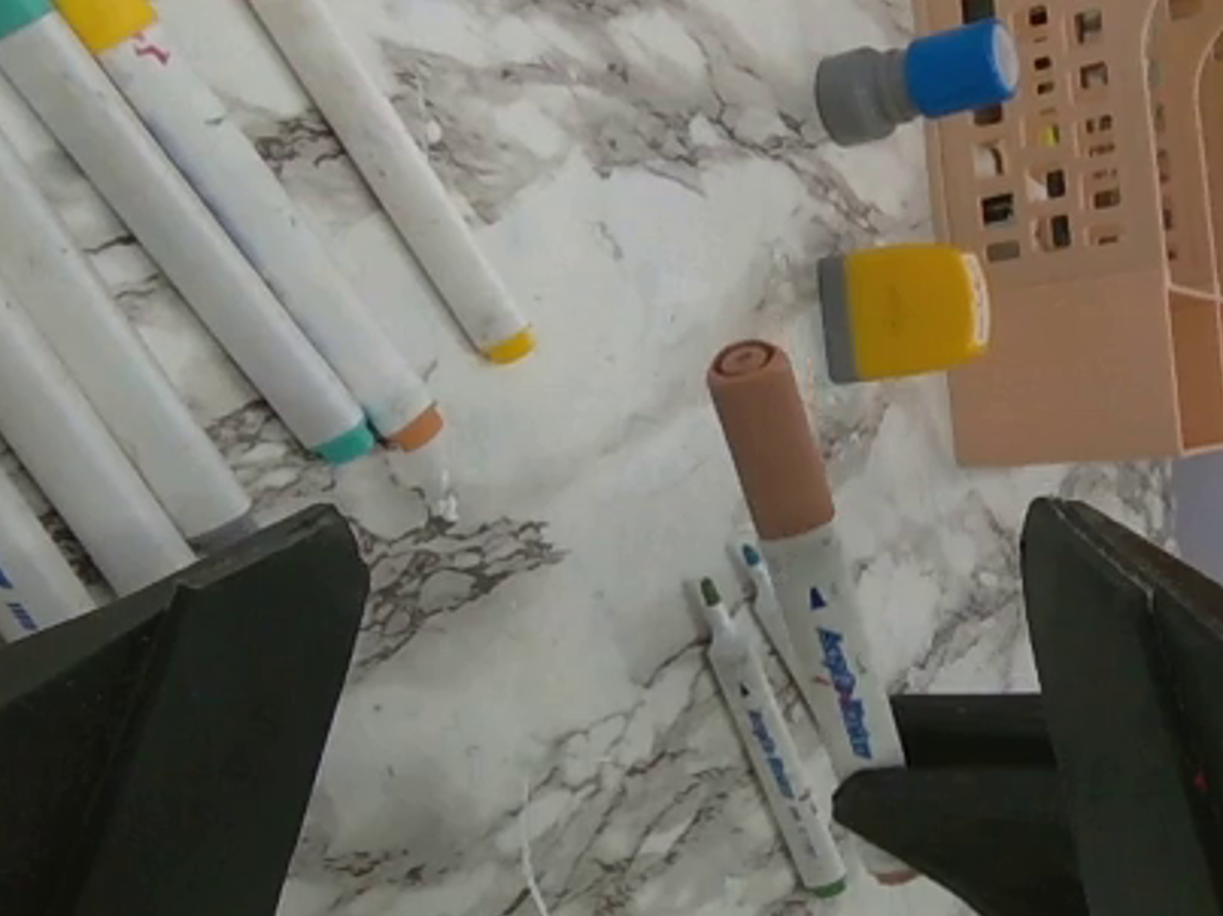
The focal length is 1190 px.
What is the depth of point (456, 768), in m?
0.254
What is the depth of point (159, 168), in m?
0.200
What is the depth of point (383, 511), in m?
0.245
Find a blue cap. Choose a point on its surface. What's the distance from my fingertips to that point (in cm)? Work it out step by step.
Where the fingertips would meet: at (687, 528), depth: about 14.9 cm
Blue cap: at (960, 68), depth: about 38.6 cm
Ahead = object depth - fingertip depth = 38.6 - 14.9 = 23.7 cm
Right of the fingertips: about 7.7 cm
Down from the fingertips: about -12.0 cm
Straight-line distance = sqrt(ahead^2 + right^2 + down^2) = sqrt(23.7^2 + 7.7^2 + (-12.0)^2) = 27.7 cm
